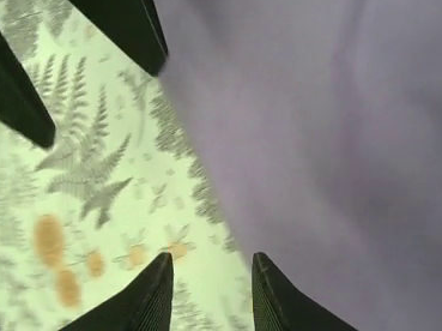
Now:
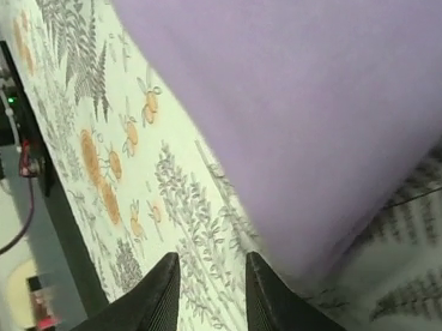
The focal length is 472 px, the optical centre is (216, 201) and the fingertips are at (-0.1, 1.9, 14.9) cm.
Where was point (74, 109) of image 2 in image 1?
[41, 193]
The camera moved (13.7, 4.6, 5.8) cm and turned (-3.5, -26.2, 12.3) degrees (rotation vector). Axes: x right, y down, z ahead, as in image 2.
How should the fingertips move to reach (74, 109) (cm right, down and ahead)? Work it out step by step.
Same point in image 1: (41, 193)
Lens distortion: small
With the camera's turn undone = (41, 193) rotated by (3.5, 26.2, -12.3) degrees = (262, 178)
Parallax in x = 262 - 74 = 188 px
Pixels from centre = 262 - 216 = 46 px
Depth = (focal length · move right - pixels from centre · move ahead) / parallax = (472 · 13.7 - 46 · 5.8) / 188 = (6466.4 - 266.8) / 188 = 6199.6 / 188 = 33.0 cm
Right of the camera = (x - centre x) · depth / focal length = (74 - 216) · 33.0 / 472 = -9.9 cm
Down from the camera = (y - centre y) · depth / focal length = (109 - 201) · 33.0 / 472 = -6.4 cm
From the fingertips = (right, down, depth) - fingertips = (-9.9, -6.4, 33.0) - (-0.1, 1.9, 14.9) = (-9.8, -8.3, 18.1) cm
Between the fingers? no
